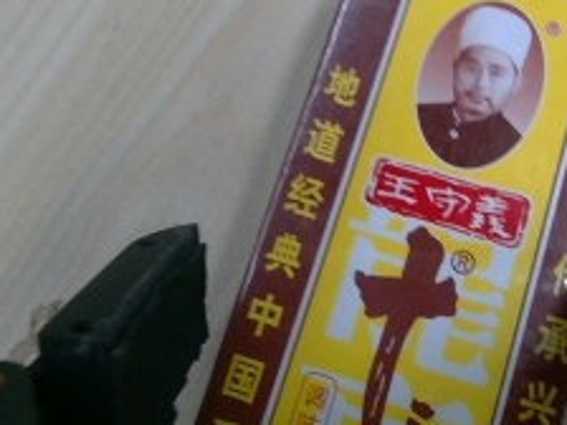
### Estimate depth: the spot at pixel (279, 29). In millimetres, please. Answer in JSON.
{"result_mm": 134}

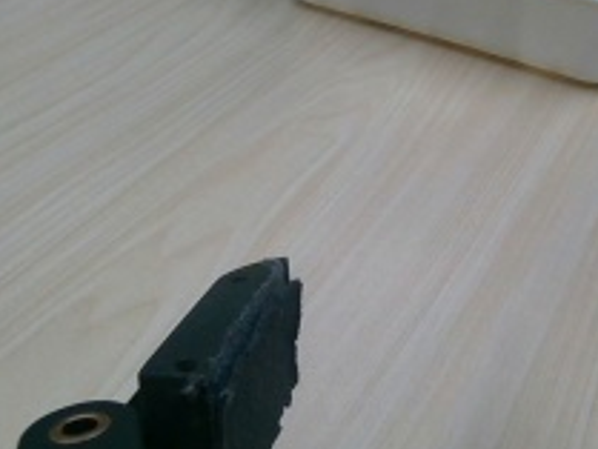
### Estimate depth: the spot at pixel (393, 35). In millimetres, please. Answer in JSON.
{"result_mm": 363}

